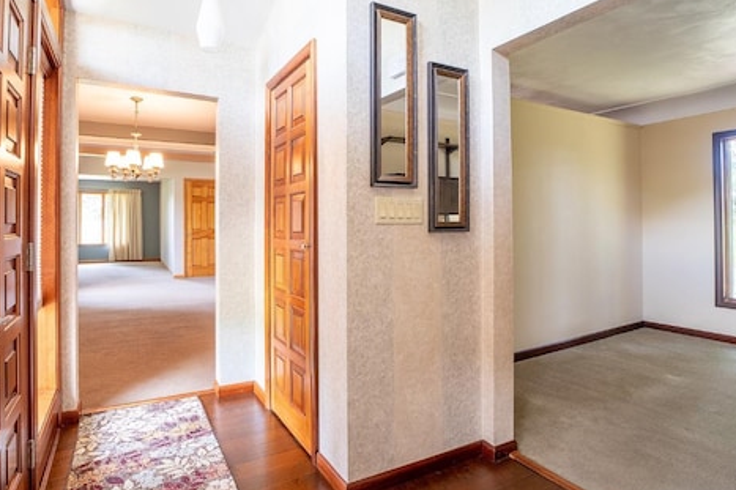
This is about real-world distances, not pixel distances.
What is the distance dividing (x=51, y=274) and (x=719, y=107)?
6201 mm

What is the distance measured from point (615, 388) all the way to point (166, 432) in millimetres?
3114

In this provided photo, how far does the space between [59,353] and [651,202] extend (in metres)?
5.90

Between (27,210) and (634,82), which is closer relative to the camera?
(27,210)

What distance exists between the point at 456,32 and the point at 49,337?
9.46 ft

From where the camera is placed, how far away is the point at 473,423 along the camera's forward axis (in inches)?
90.8

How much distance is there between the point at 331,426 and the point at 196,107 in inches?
163

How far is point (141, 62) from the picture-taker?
2559 millimetres

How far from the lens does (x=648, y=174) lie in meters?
4.98

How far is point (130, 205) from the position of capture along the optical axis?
1124 cm

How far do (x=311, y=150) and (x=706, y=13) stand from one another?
288 cm

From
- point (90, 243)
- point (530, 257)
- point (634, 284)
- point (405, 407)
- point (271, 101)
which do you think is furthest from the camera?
point (90, 243)

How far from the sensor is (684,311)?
4.83 m

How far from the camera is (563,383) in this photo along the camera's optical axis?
10.9 feet

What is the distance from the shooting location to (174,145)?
6.16 metres

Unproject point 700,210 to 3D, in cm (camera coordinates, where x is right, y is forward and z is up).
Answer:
(357, 464, 41)

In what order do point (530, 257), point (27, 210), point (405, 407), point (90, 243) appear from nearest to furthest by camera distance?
point (27, 210) → point (405, 407) → point (530, 257) → point (90, 243)

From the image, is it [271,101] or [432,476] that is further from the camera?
[271,101]

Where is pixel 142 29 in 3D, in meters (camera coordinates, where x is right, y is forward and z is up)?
(-1.52, 2.54, 1.46)

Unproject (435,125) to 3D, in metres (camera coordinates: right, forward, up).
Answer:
(0.34, 2.05, 0.61)

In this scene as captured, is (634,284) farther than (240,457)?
Yes

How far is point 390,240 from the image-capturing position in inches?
76.5

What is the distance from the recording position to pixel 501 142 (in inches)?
86.6
